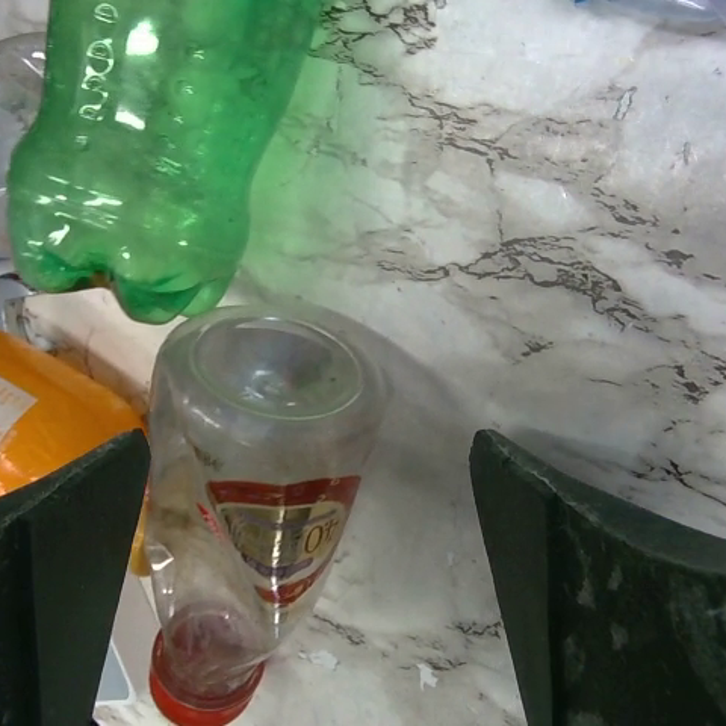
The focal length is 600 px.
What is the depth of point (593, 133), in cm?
12.9
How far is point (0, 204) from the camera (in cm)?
17.9
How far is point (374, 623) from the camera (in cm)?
19.3
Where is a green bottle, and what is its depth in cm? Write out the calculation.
Location: (168, 91)
Opposite edges: (39, 112), (256, 167)
Span in pixels = √((256 − 39)² + (167 − 112)²) = 224 px
Physical span ≈ 5.3 cm
Distance = focal length × physical span ÷ span in pixels = 600 × 5.3 ÷ 224 = 14.2 cm
